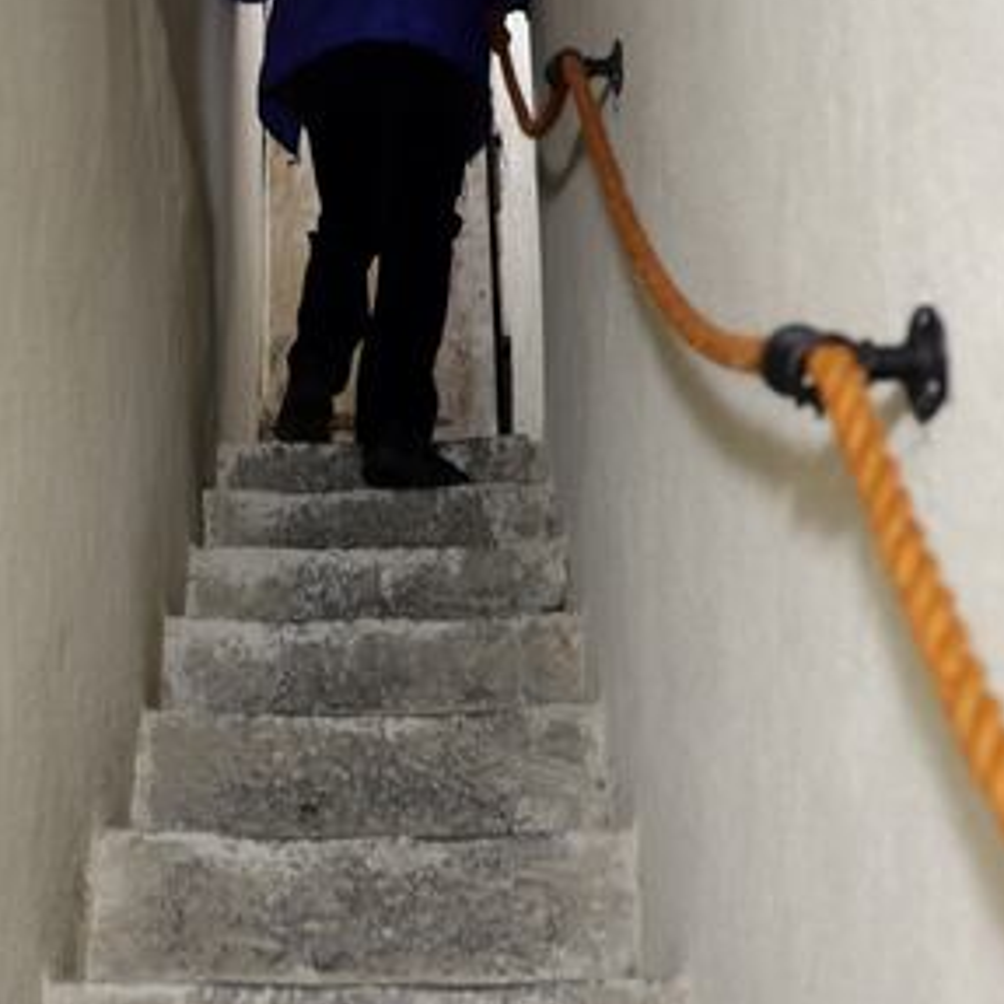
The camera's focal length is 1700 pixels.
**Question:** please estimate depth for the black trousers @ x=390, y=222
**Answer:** ~330.8 cm

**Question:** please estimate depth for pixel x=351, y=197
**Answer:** ~331.8 cm

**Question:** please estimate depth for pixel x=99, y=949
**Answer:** ~225.4 cm

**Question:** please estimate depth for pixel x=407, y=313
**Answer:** ~337.4 cm

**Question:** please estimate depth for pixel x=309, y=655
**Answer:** ~281.3 cm

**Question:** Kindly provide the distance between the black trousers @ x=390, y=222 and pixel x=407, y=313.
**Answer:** ~18.3 cm

